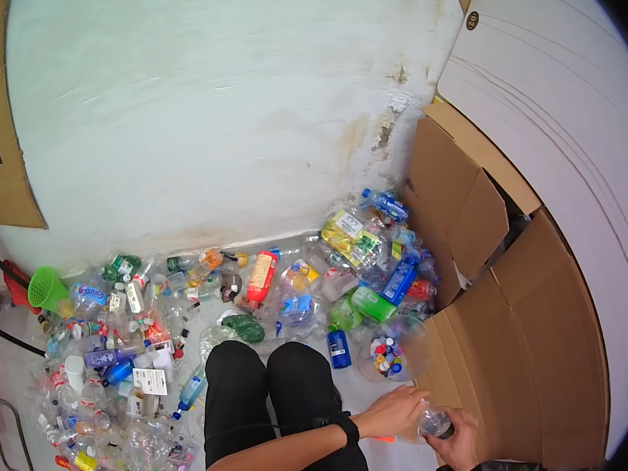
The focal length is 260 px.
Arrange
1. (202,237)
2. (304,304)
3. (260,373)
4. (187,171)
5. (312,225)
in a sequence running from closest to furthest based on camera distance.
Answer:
1. (260,373)
2. (187,171)
3. (304,304)
4. (202,237)
5. (312,225)

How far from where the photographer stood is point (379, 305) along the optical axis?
2.728 ft

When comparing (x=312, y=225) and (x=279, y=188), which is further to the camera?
(x=312, y=225)

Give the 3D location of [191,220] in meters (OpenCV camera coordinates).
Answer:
(-0.444, -0.054, 0.856)

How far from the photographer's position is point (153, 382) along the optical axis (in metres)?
0.679

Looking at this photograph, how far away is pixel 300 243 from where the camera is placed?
113.2 cm

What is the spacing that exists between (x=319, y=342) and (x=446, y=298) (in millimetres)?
512

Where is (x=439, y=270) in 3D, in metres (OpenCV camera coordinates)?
(0.473, 0.128, 0.870)

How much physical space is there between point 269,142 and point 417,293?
2.335ft

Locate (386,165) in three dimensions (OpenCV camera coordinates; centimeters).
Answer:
(27.9, -26.1, 91.8)

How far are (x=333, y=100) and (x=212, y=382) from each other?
0.750 meters

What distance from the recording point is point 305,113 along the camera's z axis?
662 mm

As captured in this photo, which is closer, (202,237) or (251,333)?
(251,333)

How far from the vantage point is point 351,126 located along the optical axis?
744 mm

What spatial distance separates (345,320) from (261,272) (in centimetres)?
35.5

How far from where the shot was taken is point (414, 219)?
3.080 ft

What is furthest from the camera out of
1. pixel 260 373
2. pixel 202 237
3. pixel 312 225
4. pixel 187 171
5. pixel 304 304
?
pixel 312 225

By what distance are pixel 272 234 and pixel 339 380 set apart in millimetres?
631

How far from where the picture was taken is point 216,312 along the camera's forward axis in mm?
952

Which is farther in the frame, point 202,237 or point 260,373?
point 202,237

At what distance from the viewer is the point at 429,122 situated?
0.616 m

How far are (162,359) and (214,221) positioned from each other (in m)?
0.576

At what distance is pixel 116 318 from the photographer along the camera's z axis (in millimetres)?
726
